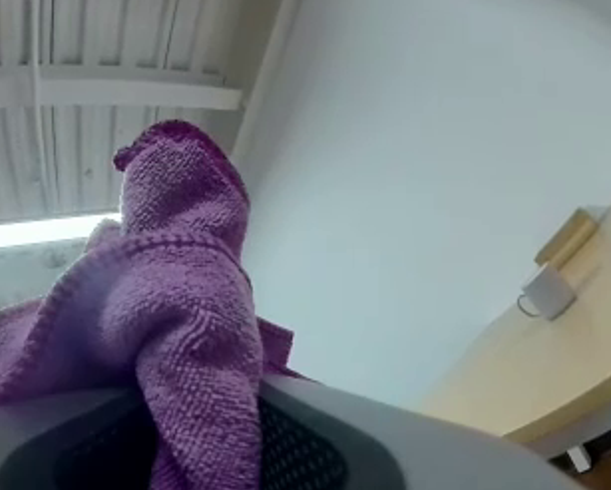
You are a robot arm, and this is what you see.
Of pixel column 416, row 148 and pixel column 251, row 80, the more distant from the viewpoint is pixel column 251, row 80.
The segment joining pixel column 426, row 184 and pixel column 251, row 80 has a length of 1.24 meters.
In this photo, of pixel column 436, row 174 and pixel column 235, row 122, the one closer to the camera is pixel column 436, row 174.
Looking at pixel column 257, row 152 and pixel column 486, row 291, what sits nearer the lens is pixel column 486, row 291.
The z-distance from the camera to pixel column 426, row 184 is 1.33 meters.
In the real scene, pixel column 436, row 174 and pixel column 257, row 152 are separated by 1.23 meters, point to point.
